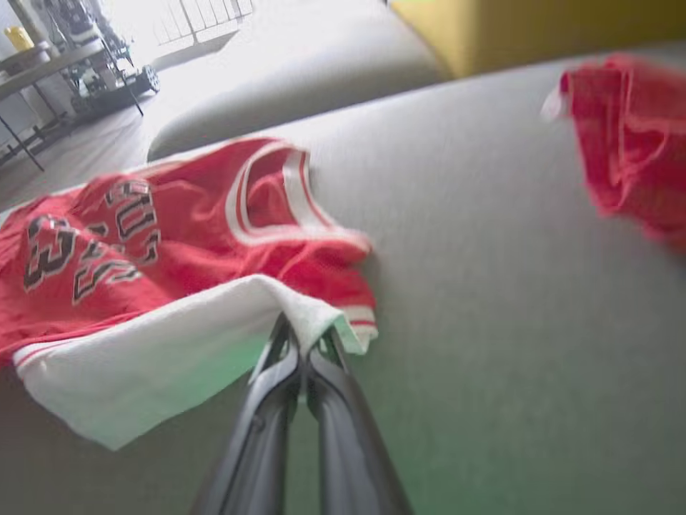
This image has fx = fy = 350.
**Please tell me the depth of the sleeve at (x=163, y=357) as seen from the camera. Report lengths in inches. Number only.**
4.5

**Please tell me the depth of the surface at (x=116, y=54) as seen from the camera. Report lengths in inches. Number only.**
91.7

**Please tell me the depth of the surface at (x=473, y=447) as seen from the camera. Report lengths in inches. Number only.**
5.7

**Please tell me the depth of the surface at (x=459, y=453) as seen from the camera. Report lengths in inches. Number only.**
5.7

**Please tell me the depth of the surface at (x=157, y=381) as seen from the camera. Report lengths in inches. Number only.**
4.7

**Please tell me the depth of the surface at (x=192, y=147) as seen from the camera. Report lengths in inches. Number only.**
24.2

